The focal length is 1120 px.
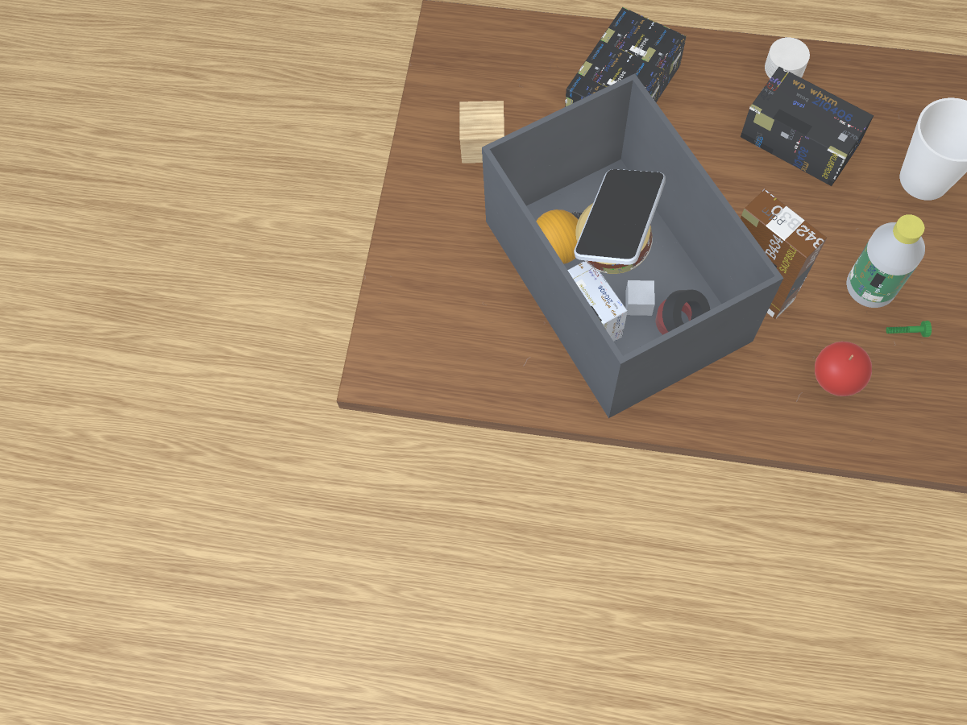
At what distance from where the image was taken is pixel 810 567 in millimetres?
2173

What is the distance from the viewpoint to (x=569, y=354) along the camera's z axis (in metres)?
1.337

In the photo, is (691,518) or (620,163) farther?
(691,518)

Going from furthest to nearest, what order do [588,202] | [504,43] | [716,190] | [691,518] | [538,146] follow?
[691,518] > [504,43] > [588,202] > [538,146] > [716,190]

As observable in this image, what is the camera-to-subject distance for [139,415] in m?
2.336

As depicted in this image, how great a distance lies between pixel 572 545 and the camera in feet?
7.231

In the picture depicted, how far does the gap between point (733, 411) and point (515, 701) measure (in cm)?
100.8

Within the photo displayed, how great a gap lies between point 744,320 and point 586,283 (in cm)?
18.2

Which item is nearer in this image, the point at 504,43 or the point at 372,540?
the point at 504,43

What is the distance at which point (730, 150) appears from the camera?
4.717 ft

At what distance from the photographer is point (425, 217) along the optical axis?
1.415 metres

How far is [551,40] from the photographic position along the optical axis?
1511 mm

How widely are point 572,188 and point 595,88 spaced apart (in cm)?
12.7

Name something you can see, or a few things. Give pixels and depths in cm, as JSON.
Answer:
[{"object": "bottle", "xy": [887, 262], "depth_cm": 125.4}, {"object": "bolt", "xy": [921, 329], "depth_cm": 132.2}]

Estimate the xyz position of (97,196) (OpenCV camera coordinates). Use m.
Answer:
(-0.875, -0.376, 2.538)

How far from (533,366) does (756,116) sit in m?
0.422

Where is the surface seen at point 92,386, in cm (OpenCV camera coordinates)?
(-82.7, 5.0, 236.4)

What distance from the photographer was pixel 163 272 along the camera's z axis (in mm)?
2460
